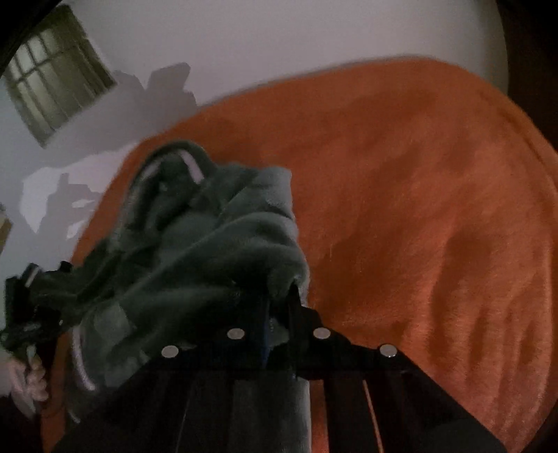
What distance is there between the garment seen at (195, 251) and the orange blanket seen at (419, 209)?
A string stretched from the garment seen at (195, 251) to the orange blanket seen at (419, 209) would measure 21.0 centimeters.
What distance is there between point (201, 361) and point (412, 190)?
A string stretched from point (201, 361) to point (412, 190) would measure 24.2 centimeters.
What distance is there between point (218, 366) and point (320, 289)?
A string stretched from point (218, 366) to point (320, 289) would measure 13.6 centimeters.
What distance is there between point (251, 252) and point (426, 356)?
A string stretched from point (251, 252) to point (426, 356) would measure 15.6 centimeters.
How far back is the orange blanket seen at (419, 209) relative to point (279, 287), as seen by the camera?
From the viewpoint, the orange blanket seen at (419, 209) is farther than point (279, 287) by approximately 6.9 centimeters.
